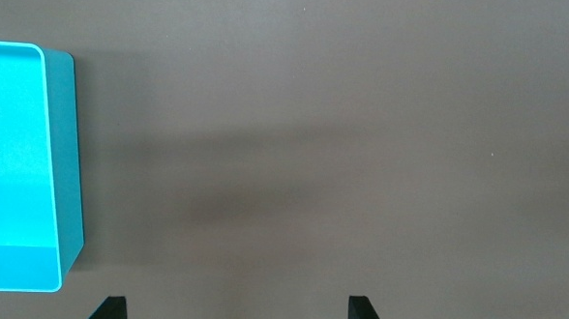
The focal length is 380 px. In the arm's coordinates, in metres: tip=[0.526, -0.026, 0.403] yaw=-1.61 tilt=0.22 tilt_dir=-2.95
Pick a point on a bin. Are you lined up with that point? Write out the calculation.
Bin: at (64, 158)
Where the gripper would land: (240, 120)
Offset right in the image ≈ -0.229 m
Offset up in the image ≈ -0.029 m
Image right, in the arm's axes = (cos(yaw), sin(yaw)) = (cos(-1.61), sin(-1.61)) = (-0.039, -0.999)
Image up, in the arm's axes = (-sin(yaw), cos(yaw)) = (0.999, -0.039)
Move = offset right × image right + offset up × image up = -0.229 × (-0.039, -0.999) + (-0.029) × (0.999, -0.039) = (-0.020, 0.230) m
Target = tip + move = (0.526, -0.026) + (-0.020, 0.230) = (0.506, 0.204) m
Length of the move = √((-0.020)² + 0.230²) = 0.231 m
Lined up (within 0.02 m)? 0.231 ≥ 0.02, so no
